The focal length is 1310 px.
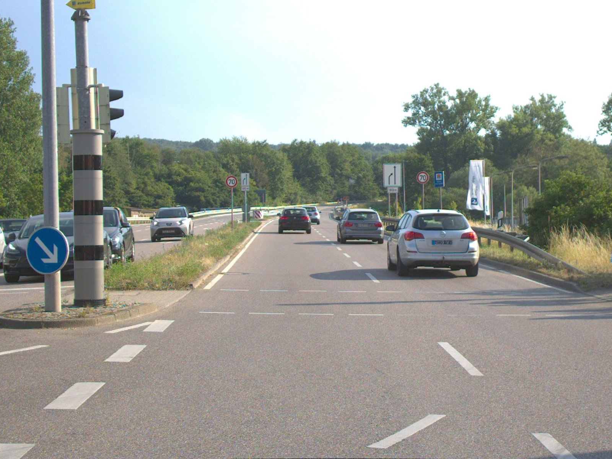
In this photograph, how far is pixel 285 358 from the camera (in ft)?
43.4

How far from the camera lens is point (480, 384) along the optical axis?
11.2 metres

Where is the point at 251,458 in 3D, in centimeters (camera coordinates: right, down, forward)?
(-34, 139, 802)

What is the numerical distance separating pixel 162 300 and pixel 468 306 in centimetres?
473

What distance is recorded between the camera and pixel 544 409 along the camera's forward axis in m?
9.88

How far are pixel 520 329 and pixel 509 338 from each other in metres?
1.05

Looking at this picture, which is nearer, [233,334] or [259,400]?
[259,400]

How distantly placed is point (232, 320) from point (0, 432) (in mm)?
8527

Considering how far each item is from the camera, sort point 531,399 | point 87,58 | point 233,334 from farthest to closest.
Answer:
1. point 87,58
2. point 233,334
3. point 531,399

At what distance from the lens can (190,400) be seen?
10266 millimetres

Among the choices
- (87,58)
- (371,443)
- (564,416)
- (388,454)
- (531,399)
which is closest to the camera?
(388,454)

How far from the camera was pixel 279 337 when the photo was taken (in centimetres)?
1513

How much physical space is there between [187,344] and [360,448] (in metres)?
6.28

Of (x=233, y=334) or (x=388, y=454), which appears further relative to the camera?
(x=233, y=334)

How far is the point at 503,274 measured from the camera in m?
29.6

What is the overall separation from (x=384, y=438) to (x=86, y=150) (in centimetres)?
977

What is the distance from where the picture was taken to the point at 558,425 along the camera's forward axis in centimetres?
916

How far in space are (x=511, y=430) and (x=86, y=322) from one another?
27.0 feet

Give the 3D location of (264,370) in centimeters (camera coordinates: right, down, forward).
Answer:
(-39, 130, 1219)

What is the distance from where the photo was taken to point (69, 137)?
1855 cm

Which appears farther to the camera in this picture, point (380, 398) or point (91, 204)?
point (91, 204)

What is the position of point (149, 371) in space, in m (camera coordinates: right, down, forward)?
(-1.44, 1.30, 12.11)

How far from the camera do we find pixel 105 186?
693 inches
